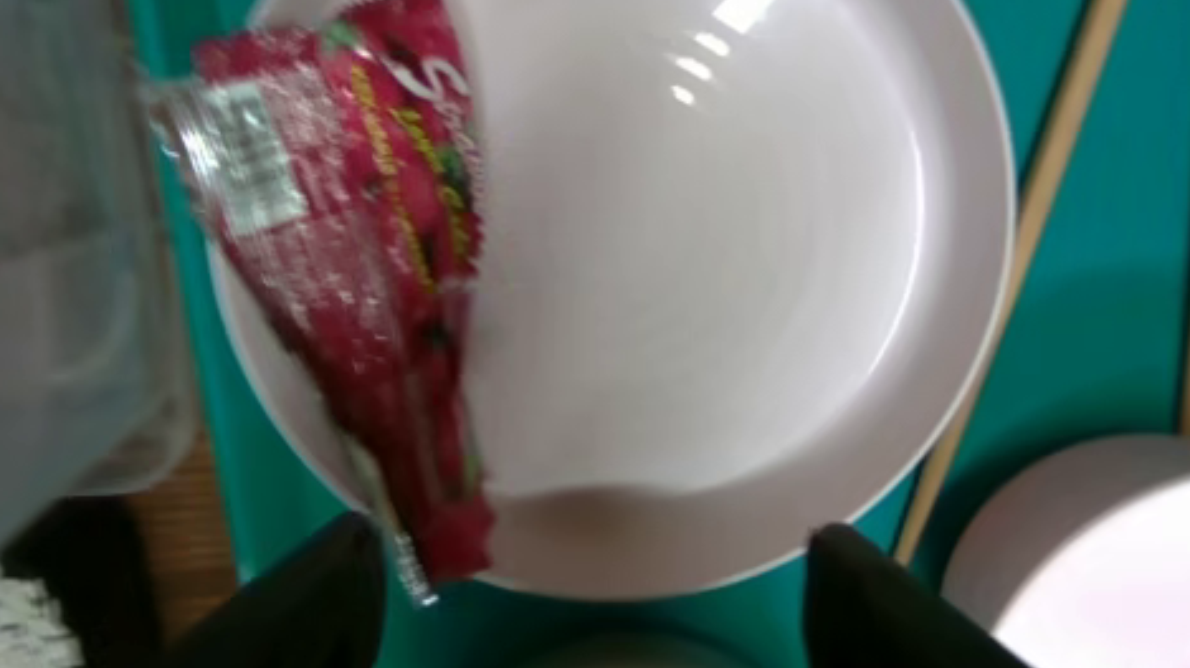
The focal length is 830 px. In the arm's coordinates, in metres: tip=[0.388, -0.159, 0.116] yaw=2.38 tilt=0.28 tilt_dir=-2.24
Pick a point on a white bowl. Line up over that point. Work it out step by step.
White bowl: pixel (1178, 568)
Spot straight below the gripper: (606, 317)
Gap right in the picture: about 0.152 m
Gap up in the picture: about -0.064 m
Picture right, in the arm's axes = (cos(yaw), sin(yaw)) = (cos(2.38), sin(2.38)) = (-0.724, 0.690)
Picture up, in the arm's axes = (-sin(yaw), cos(yaw)) = (-0.690, -0.724)
Move = gap right * picture right + gap up * picture up = 0.152 * (-0.724, 0.690) + (-0.064) * (-0.690, -0.724) = (-0.066, 0.151) m
New position = tip + move = (0.388, -0.159) + (-0.066, 0.151) = (0.322, -0.008) m
Length of the move = sqrt((-0.066)^2 + 0.151^2) = 0.165 m
Already lined up (within 0.02 m)? 0.165 >= 0.02, so no
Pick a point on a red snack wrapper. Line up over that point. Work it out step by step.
Red snack wrapper: pixel (322, 140)
Spot straight below the gripper: (606, 317)
Gap right in the picture: about -0.060 m
Gap up in the picture: about 0.045 m
Picture right, in the arm's axes = (cos(yaw), sin(yaw)) = (cos(2.38), sin(2.38)) = (-0.724, 0.690)
Picture up, in the arm's axes = (-sin(yaw), cos(yaw)) = (-0.690, -0.724)
Move = gap right * picture right + gap up * picture up = -0.060 * (-0.724, 0.690) + 0.045 * (-0.690, -0.724) = (0.012, -0.074) m
New position = tip + move = (0.388, -0.159) + (0.012, -0.074) = (0.400, -0.233) m
Length of the move = sqrt(0.012^2 + (-0.074)^2) = 0.075 m
Already lined up (within 0.02 m)? 0.075 >= 0.02, so no
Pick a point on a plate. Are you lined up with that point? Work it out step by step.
Plate: pixel (750, 201)
Spot straight below the gripper: (606, 317)
Gap right in the picture: about 0.035 m
Gap up in the picture: about 0.031 m
Picture right, in the arm's axes = (cos(yaw), sin(yaw)) = (cos(2.38), sin(2.38)) = (-0.724, 0.690)
Picture up, in the arm's axes = (-sin(yaw), cos(yaw)) = (-0.690, -0.724)
Move = gap right * picture right + gap up * picture up = 0.035 * (-0.724, 0.690) + 0.031 * (-0.690, -0.724) = (-0.047, 0.002) m
New position = tip + move = (0.388, -0.159) + (-0.047, 0.002) = (0.341, -0.157) m
Length of the move = sqrt((-0.047)^2 + 0.002^2) = 0.047 m
Lined up (within 0.02 m)? 0.047 >= 0.02, so no
